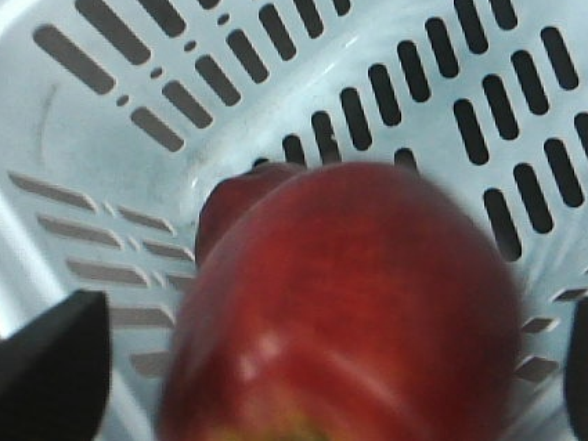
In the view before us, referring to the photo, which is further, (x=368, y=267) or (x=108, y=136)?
(x=108, y=136)

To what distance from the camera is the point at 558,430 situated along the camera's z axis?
0.520 feet

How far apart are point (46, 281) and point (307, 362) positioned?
0.299ft

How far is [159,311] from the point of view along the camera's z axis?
220mm

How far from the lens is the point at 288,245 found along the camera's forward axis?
135mm

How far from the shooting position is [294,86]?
1.022ft

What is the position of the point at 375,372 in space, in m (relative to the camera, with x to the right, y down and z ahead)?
(0.014, 0.026, 0.121)

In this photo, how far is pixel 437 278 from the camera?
130mm

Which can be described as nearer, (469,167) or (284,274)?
(284,274)

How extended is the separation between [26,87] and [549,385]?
0.542 ft

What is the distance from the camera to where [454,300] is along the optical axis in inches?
5.10

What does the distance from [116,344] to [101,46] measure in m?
0.09

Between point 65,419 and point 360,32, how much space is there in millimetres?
245

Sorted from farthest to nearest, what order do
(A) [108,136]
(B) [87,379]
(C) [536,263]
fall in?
(C) [536,263], (A) [108,136], (B) [87,379]

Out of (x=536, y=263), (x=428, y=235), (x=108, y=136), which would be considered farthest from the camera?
(x=536, y=263)

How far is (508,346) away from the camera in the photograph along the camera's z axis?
0.14 metres

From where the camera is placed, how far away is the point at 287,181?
6.06 inches

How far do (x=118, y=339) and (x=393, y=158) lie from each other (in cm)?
16.2

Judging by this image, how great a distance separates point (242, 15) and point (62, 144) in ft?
0.26

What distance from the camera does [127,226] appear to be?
261 millimetres

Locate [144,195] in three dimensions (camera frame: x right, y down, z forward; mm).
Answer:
(-60, -10, 282)

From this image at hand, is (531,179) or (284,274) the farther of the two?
(531,179)

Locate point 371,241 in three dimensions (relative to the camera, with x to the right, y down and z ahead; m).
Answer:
(0.015, 0.004, 0.134)
